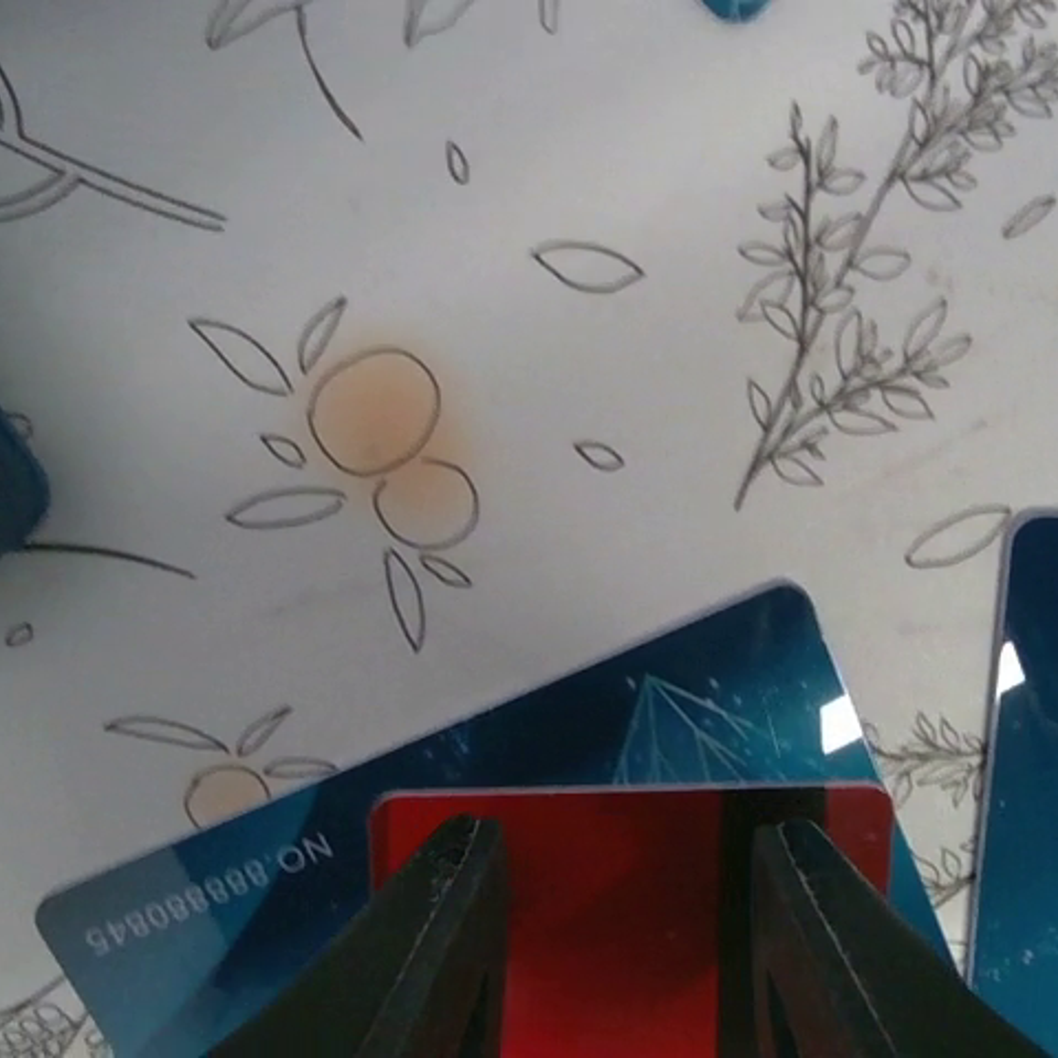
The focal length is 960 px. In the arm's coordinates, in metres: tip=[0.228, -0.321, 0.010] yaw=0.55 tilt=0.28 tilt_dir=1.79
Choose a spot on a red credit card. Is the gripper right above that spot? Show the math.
Red credit card: at (629, 981)
Going straight down, the gripper lands at: (633, 859)
Offset right in the picture ≈ 0.000 m
Offset up in the picture ≈ -0.014 m
Picture right, in the arm's axes = (cos(yaw), sin(yaw)) = (cos(0.55), sin(0.55)) = (0.853, 0.523)
Picture up, in the arm's axes = (-sin(yaw), cos(yaw)) = (-0.523, 0.853)
Move = offset right * picture right + offset up * picture up = 0.000 * (0.853, 0.523) + (-0.014) * (-0.523, 0.853) = (0.007, -0.012) m
New position = tip + move = (0.228, -0.321) + (0.007, -0.012) = (0.235, -0.333) m
Distance to move = sqrt(0.007^2 + (-0.012)^2) = 0.014 m
Lined up (within 0.02 m)? 0.014 < 0.02, so yes
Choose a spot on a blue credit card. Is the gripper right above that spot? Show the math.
Blue credit card: at (181, 935)
Going straight down, the gripper lands at: (633, 859)
Offset right in the picture ≈ -0.046 m
Offset up in the picture ≈ -0.008 m
Picture right, in the arm's axes = (cos(yaw), sin(yaw)) = (cos(0.55), sin(0.55)) = (0.853, 0.523)
Picture up, in the arm's axes = (-sin(yaw), cos(yaw)) = (-0.523, 0.853)
Move = offset right * picture right + offset up * picture up = -0.046 * (0.853, 0.523) + (-0.008) * (-0.523, 0.853) = (-0.035, -0.031) m
New position = tip + move = (0.228, -0.321) + (-0.035, -0.031) = (0.193, -0.352) m
Distance to move = sqrt((-0.035)^2 + (-0.031)^2) = 0.047 m
Lined up (within 0.02 m)? 0.047 >= 0.02, so no
